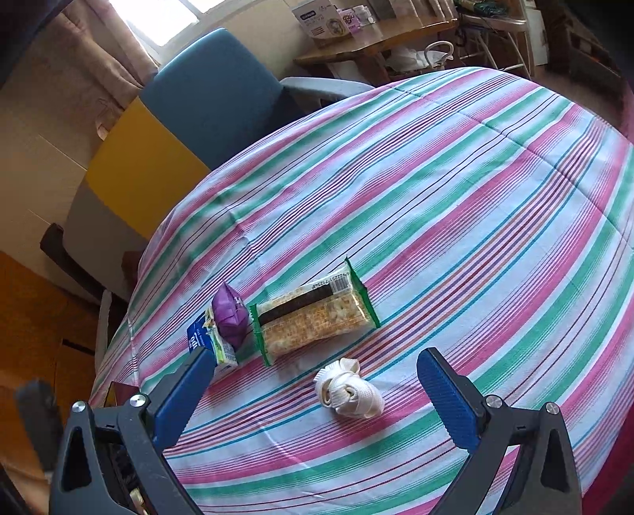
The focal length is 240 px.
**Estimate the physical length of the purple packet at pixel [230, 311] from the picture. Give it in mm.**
57 mm.

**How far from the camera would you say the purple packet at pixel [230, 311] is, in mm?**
225 mm.

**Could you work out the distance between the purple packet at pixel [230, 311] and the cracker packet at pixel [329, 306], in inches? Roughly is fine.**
4 in.

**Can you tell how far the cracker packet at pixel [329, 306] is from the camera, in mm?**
185 mm.

